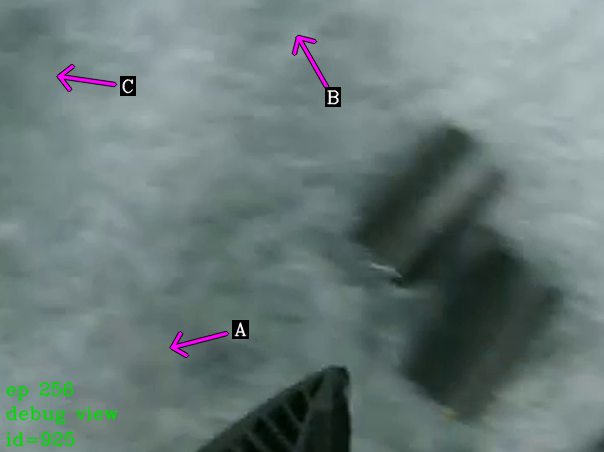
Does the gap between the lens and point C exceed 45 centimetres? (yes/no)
No.
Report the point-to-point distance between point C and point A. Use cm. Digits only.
7.9
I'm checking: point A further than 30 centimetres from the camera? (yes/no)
No.
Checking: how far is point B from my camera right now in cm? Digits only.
19.1
